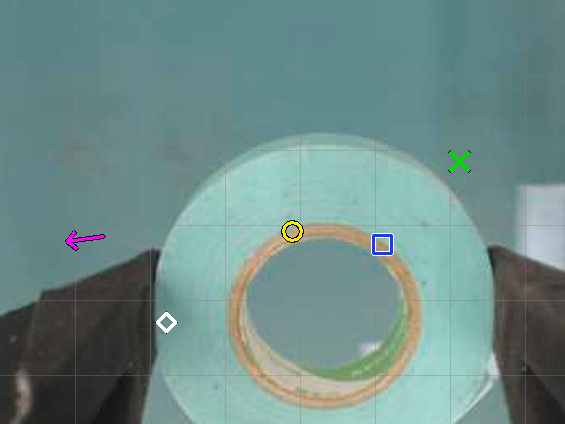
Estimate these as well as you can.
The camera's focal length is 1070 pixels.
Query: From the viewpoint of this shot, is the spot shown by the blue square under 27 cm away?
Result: yes
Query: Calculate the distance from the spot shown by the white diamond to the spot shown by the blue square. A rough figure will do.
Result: Best guess: 3 cm.
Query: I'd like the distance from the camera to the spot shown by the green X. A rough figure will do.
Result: The depth is 35 cm.
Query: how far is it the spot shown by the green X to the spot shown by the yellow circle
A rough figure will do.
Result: Close to 20 cm.
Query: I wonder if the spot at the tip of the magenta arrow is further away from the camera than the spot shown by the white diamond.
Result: yes
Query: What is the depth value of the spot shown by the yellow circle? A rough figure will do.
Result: Its depth is about 16 cm.
